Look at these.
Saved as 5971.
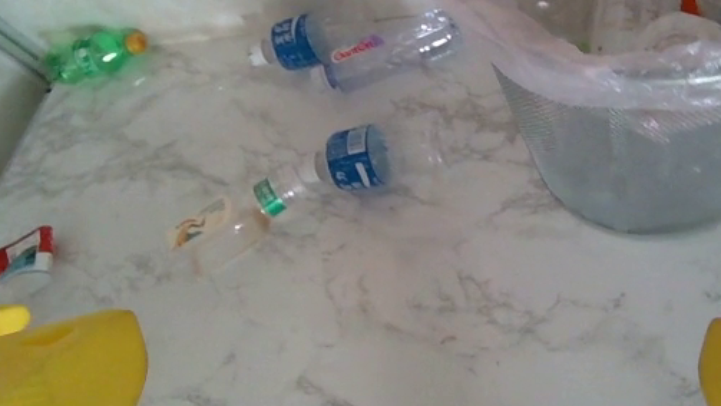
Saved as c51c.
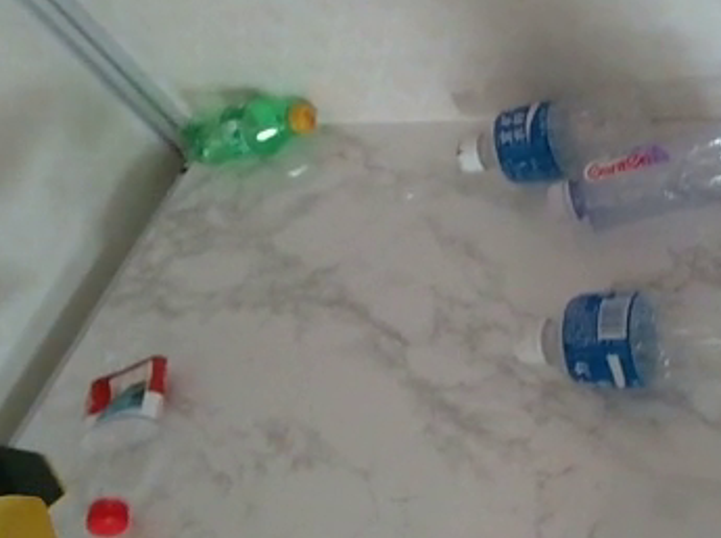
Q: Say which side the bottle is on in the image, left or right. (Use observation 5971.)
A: left
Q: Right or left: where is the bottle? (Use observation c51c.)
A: left
